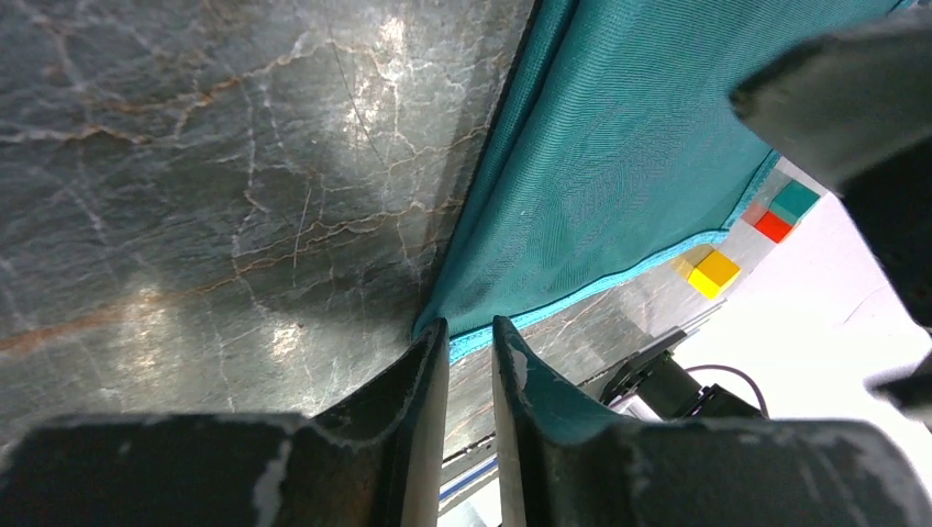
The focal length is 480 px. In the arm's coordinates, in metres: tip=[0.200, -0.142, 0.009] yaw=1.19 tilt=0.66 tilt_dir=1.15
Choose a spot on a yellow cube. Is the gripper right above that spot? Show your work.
Yellow cube: at (713, 275)
Going straight down, the gripper lands at: (459, 315)
Error right in the image ≈ 0.243 m
Error up in the image ≈ -0.174 m (measured parallel to the ground, though from here the point appears above the landing spot)
Image right, in the arm's axes = (cos(yaw), sin(yaw)) = (cos(1.19), sin(1.19)) = (0.372, 0.928)
Image up, in the arm's axes = (-sin(yaw), cos(yaw)) = (-0.928, 0.372)
Move = error right × image right + error up × image up = 0.243 × (0.372, 0.928) + (-0.174) × (-0.928, 0.372) = (0.252, 0.161) m
New position = tip + move = (0.200, -0.142) + (0.252, 0.161) = (0.452, 0.019) m
Distance to move = √(0.252² + 0.161²) = 0.299 m
Lined up (within 0.02 m)? 0.299 ≥ 0.02, so no
